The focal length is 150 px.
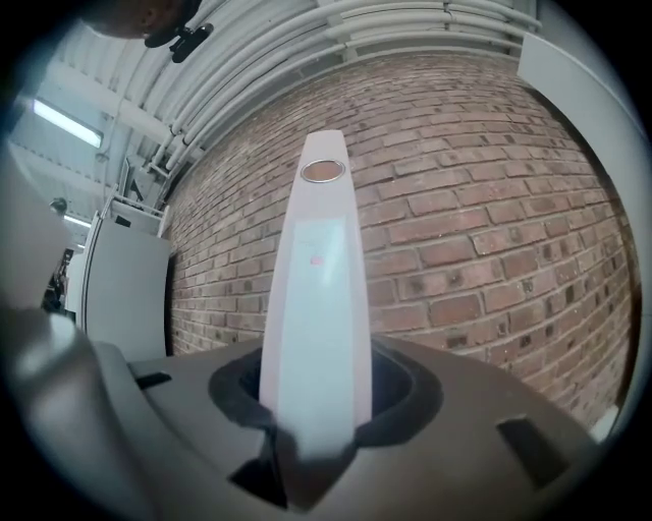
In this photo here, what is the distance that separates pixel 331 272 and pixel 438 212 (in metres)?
0.341

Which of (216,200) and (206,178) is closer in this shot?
(216,200)

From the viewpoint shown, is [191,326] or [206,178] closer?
[191,326]

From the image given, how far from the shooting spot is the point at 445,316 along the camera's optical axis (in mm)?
243

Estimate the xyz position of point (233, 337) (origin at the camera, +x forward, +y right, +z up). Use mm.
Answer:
(446, -313, -270)

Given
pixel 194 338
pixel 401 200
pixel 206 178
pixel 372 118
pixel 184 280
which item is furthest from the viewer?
pixel 206 178

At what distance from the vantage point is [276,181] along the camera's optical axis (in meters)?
0.515

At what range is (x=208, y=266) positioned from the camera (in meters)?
0.594

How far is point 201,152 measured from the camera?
122.7cm

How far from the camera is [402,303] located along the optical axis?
0.282m

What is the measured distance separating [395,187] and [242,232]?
52.2 centimetres

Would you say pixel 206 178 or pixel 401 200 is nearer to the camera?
pixel 401 200

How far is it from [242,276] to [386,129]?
66.8cm

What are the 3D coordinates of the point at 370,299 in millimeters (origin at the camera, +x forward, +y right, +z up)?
(310, 94, -87)

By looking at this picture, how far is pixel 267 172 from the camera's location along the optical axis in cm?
55.6

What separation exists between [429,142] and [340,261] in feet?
1.613

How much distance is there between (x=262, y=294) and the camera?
0.429 m

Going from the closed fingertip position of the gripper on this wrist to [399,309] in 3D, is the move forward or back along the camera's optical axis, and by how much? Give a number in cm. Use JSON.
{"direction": "forward", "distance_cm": 17.6}

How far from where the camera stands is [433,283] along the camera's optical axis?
26.6 centimetres

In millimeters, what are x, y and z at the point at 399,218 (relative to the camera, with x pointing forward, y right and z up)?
(319, 166, 90)

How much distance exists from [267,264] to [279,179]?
0.312 meters

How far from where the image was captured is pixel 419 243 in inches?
11.51

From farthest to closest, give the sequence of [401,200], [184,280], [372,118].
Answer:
[184,280] → [372,118] → [401,200]

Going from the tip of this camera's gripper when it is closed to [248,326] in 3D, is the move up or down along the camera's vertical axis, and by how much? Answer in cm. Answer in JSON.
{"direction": "down", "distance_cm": 15.9}

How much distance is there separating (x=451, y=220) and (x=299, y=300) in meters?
0.363

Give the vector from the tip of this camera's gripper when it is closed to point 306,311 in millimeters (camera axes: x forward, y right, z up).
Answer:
(-40, -2, 29)

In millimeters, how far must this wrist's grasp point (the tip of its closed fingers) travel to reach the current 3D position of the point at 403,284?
247
